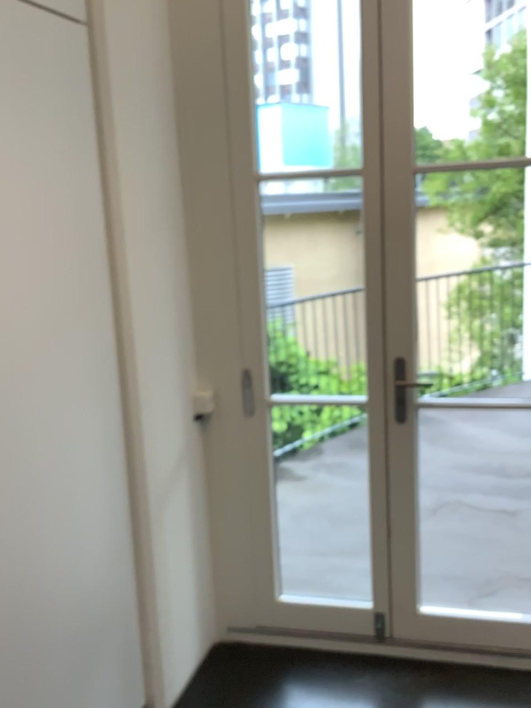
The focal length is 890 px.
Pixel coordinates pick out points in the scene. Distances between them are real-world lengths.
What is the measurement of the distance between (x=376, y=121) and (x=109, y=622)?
5.81 feet

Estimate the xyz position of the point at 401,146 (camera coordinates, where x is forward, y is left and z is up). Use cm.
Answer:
(289, -44, 67)

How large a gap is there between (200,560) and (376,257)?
4.22 feet

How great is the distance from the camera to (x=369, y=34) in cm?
286

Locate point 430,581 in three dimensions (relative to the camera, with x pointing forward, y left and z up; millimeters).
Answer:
(3764, -710, -980)

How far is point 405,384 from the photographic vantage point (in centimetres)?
304

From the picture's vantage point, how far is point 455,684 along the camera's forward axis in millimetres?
2969

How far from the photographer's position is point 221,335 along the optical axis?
124 inches

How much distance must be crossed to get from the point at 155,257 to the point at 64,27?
2.55 feet

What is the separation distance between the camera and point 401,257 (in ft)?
9.72

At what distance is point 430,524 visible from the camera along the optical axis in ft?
14.1

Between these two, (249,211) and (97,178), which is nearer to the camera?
(97,178)

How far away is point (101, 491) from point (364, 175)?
1.32m

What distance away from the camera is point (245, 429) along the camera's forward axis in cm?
322

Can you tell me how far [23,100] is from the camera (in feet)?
7.17

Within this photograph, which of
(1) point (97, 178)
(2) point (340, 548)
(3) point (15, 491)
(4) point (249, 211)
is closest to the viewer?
(3) point (15, 491)

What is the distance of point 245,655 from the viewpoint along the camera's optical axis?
10.7 feet

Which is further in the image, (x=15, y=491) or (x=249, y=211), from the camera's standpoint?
(x=249, y=211)

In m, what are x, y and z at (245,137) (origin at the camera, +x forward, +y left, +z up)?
(3.05, 0.07, 0.73)

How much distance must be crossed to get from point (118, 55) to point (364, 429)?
4.71 feet

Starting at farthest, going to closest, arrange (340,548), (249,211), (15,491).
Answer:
(340,548), (249,211), (15,491)

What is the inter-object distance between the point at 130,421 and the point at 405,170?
120cm
